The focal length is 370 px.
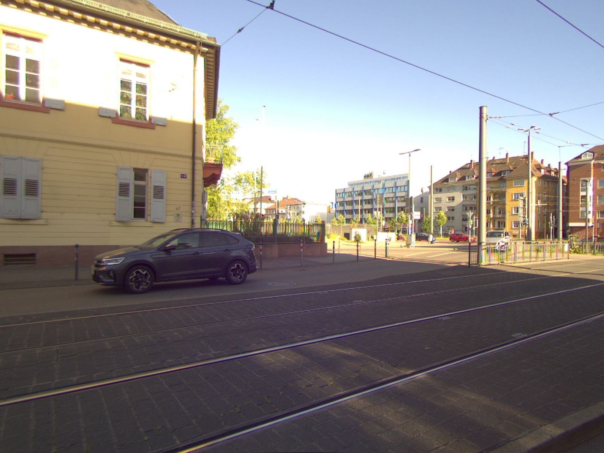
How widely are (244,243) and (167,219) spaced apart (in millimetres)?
6237

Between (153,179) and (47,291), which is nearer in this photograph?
(47,291)

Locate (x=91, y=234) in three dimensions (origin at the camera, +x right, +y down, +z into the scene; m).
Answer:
(-7.88, 0.29, 13.92)

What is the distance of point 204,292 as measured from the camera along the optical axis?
8522mm

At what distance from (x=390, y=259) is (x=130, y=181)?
11.7 m

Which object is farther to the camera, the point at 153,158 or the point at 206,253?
the point at 153,158

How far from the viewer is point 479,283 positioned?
375 inches

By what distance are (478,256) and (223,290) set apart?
11041 millimetres

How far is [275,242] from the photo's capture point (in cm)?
1789

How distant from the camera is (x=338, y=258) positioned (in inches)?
695

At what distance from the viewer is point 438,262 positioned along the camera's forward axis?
16.2 metres

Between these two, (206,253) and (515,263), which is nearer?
(206,253)

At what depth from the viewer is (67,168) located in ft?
44.2

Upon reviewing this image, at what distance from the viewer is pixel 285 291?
825 cm

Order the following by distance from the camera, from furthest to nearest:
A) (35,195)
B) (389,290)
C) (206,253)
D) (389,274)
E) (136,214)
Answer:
(136,214) → (35,195) → (389,274) → (206,253) → (389,290)

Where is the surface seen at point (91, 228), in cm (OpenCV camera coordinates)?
(-786, 9, 1390)

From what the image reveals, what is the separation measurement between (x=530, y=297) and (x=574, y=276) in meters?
4.56

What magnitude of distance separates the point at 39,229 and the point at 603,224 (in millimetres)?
85264

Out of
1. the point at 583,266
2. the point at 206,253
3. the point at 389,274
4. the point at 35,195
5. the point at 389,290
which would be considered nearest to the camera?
the point at 389,290

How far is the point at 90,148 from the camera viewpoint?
45.5 feet

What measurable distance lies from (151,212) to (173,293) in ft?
24.7

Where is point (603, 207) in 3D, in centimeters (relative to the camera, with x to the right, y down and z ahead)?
(6353, -378, 7788)

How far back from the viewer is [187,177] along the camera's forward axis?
1570cm
